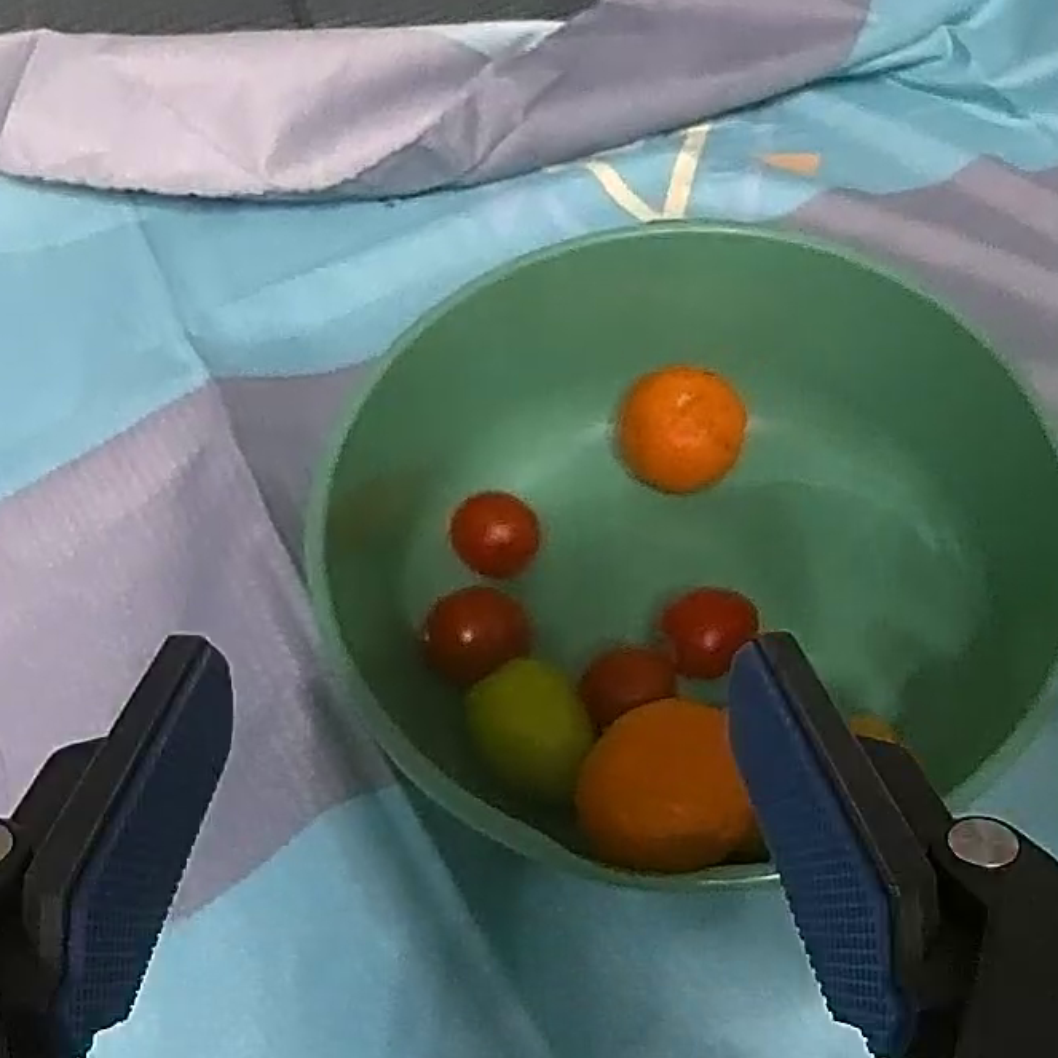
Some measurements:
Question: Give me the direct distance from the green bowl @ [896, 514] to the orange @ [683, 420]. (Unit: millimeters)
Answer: 81 millimeters

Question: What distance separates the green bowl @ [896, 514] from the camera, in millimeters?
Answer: 309 millimeters

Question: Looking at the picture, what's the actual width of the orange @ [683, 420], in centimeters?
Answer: 4.2 centimeters

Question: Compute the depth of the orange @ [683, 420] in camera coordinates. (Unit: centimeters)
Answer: 31.3 centimeters

